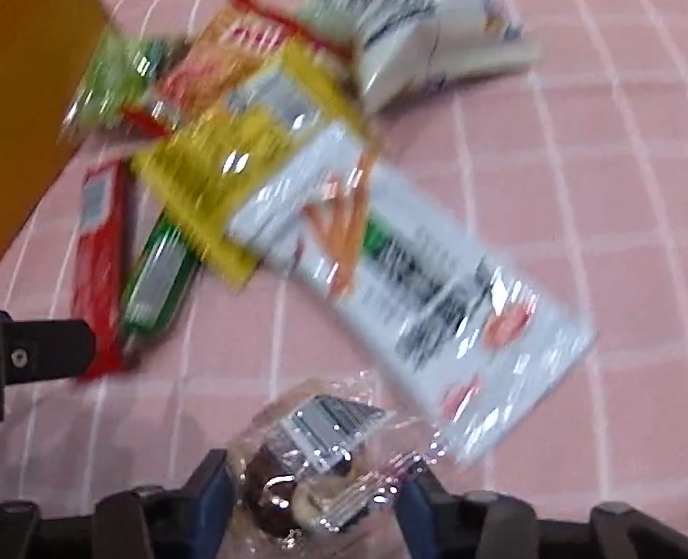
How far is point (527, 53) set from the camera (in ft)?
0.888

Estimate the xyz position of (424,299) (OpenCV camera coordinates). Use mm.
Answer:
(28, 7, 214)

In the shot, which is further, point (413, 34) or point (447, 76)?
point (447, 76)

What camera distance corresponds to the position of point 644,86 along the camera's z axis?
0.252 meters

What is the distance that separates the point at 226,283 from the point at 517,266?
0.118m

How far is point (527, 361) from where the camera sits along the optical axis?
201mm

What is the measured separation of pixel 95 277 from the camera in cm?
25.3

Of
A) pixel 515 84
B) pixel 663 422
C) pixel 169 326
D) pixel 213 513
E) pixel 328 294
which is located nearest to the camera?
pixel 213 513

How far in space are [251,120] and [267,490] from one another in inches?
6.61

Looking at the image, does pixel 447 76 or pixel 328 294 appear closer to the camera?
pixel 328 294

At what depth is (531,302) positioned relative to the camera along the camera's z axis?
0.208 metres

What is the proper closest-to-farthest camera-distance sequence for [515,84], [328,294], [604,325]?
[604,325], [328,294], [515,84]

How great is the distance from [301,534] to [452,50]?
0.680 ft

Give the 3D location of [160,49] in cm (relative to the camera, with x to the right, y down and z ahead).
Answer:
(-9.5, -12.3, 29.7)

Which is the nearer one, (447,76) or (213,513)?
(213,513)

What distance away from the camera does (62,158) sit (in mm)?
321

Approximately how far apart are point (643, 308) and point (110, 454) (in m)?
0.212

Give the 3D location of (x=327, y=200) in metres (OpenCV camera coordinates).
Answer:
(-0.006, -0.031, 0.239)

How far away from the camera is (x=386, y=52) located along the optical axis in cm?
23.4

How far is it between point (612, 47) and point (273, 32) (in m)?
0.166

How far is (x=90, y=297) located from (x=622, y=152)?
0.773ft

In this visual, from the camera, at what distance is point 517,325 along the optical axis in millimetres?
206

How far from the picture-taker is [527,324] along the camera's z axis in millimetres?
206
